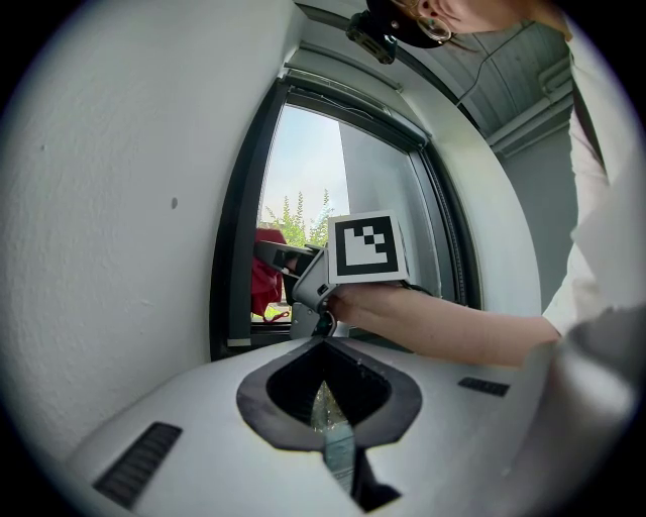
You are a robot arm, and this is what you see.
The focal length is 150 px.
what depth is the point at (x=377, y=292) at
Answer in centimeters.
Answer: The depth is 13.3 cm.
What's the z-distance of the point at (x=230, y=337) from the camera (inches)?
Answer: Roughly 6.9 in from the viewpoint.
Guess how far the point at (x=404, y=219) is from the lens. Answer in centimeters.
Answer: Estimated at 55.8 cm.
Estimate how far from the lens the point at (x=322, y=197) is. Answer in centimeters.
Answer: The depth is 41.7 cm.
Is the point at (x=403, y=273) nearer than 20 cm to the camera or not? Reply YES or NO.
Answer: YES
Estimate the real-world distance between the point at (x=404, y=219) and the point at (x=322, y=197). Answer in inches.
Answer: approx 14.2 in
